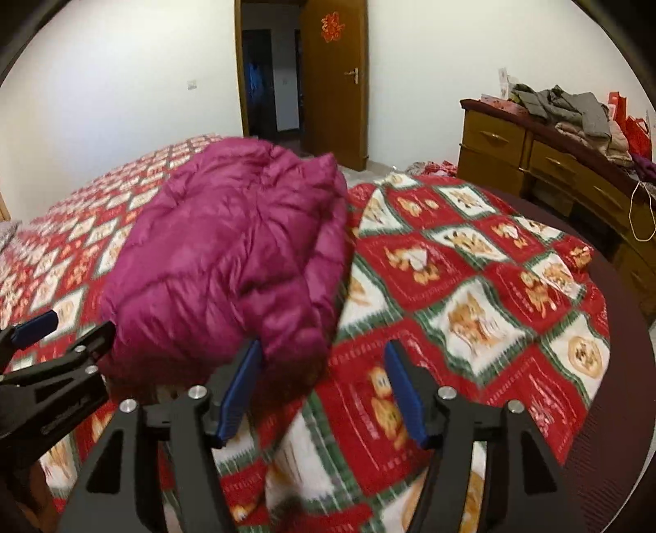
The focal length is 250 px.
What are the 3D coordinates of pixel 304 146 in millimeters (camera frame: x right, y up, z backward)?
(-217, 1674, -2838)

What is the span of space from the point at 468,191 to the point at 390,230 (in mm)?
213

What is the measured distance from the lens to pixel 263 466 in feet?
0.377

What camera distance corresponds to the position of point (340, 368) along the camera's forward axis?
6.22 inches

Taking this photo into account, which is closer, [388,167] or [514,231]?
[514,231]

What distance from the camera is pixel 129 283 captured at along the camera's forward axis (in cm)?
13.0

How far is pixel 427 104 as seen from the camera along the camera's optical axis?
1.341m

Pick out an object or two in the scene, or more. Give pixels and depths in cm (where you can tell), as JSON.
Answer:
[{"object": "red paper ornament", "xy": [331, 27]}, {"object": "yellow-brown wooden dresser", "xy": [529, 160]}, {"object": "open brown wooden door", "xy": [334, 90], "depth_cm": 191.1}]

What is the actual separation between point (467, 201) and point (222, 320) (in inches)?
14.92

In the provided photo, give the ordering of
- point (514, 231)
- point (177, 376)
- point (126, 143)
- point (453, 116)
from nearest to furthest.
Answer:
point (177, 376), point (514, 231), point (453, 116), point (126, 143)

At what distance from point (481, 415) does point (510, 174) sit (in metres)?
1.039

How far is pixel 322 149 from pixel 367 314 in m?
2.800

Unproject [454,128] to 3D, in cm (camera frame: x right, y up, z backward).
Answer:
(88.1, 100.1, -126.6)

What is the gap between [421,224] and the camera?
29.6 cm

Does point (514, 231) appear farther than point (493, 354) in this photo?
Yes

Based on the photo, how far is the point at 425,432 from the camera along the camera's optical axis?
5.8 centimetres

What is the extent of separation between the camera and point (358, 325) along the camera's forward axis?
18.5 centimetres

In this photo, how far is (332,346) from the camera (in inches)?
6.74
